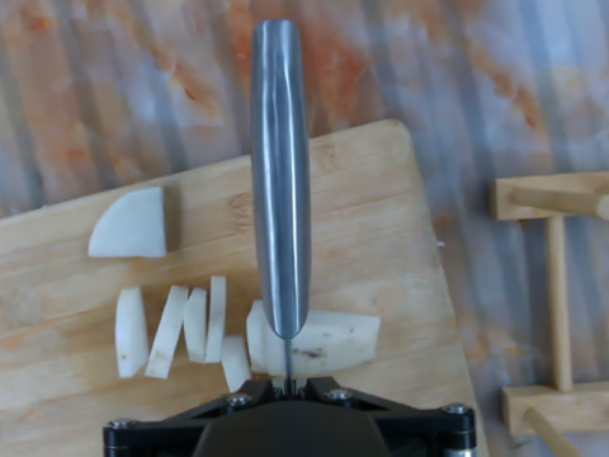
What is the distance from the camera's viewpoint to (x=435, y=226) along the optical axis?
1.023 feet

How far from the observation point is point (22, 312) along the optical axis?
30.3 cm

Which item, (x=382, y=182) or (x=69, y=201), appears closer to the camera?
(x=382, y=182)

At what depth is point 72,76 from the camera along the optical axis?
1.026ft

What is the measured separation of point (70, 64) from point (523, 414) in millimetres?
307

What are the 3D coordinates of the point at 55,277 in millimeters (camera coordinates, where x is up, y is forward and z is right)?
(-26, 302, -132)

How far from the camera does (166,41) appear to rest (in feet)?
1.018

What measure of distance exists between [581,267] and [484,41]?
0.131 m

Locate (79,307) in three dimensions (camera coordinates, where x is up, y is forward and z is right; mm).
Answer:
(-42, 302, -119)

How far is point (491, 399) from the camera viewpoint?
0.317m

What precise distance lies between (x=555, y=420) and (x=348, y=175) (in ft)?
0.552

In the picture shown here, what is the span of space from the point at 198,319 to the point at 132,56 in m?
0.148

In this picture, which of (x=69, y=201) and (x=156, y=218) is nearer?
(x=156, y=218)

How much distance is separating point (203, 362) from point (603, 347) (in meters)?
0.214

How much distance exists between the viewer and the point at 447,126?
12.15 inches

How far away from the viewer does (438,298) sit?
0.297 metres

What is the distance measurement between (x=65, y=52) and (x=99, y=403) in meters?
0.190

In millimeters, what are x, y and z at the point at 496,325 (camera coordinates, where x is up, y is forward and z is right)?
(-53, 314, 105)

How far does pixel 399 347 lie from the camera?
0.980 ft

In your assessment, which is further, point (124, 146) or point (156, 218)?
point (124, 146)

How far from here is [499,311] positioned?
12.35 inches
